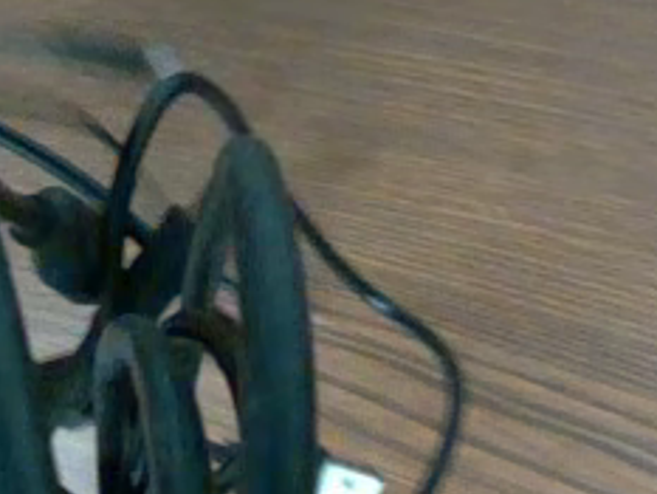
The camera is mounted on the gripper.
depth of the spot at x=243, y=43 295 millimeters
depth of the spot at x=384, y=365 269 millimeters
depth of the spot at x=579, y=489 248 millimeters
